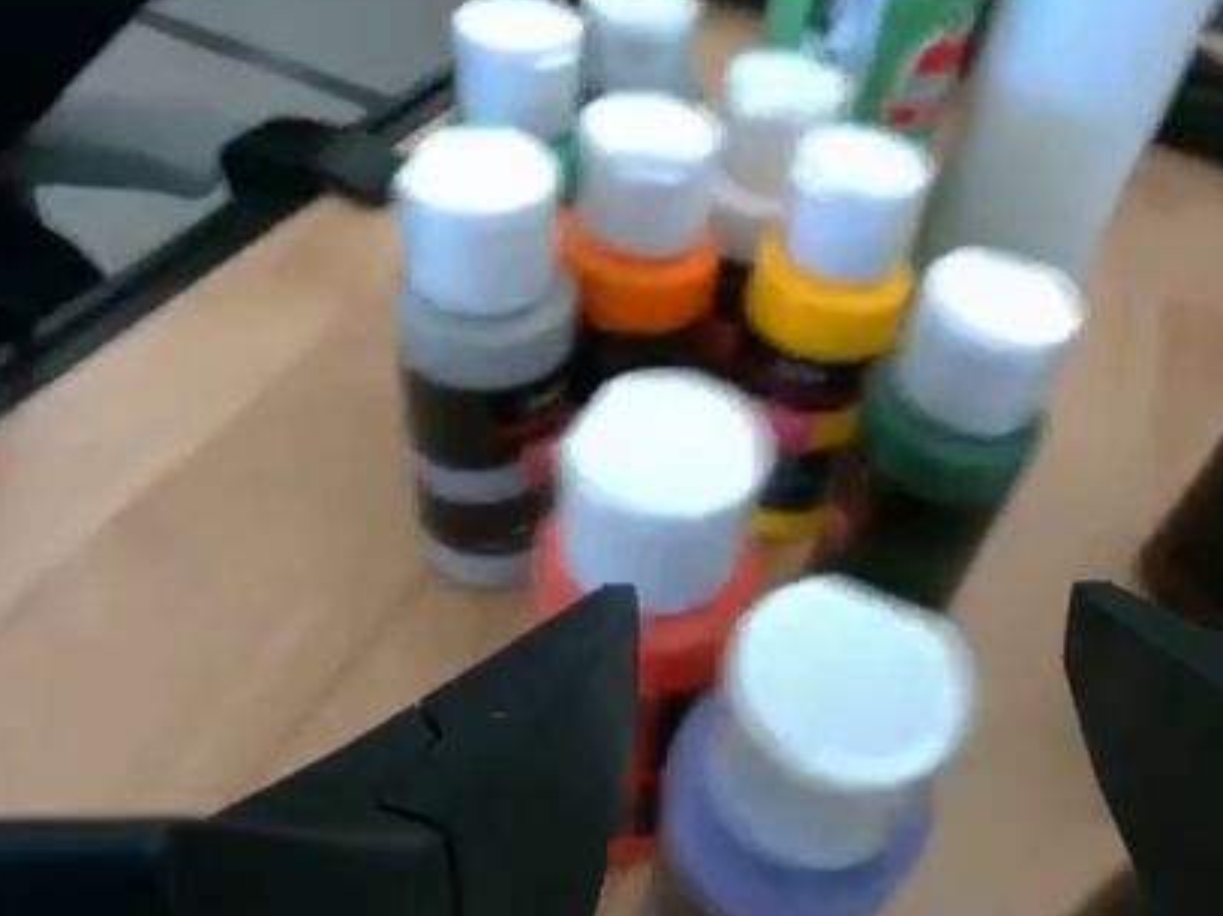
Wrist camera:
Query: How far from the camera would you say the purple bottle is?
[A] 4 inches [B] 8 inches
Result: A
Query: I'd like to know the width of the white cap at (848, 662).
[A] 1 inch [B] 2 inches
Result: A
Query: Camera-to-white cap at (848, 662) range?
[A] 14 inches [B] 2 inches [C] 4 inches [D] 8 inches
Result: C
